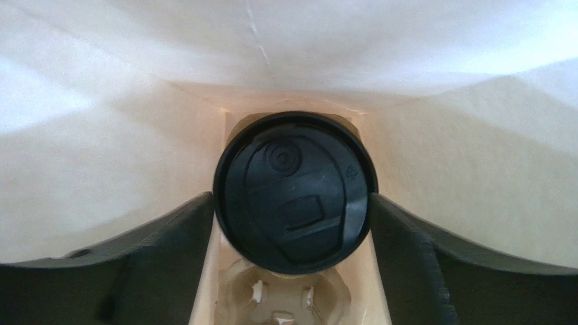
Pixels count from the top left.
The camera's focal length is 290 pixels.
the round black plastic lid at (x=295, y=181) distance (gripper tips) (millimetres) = 12
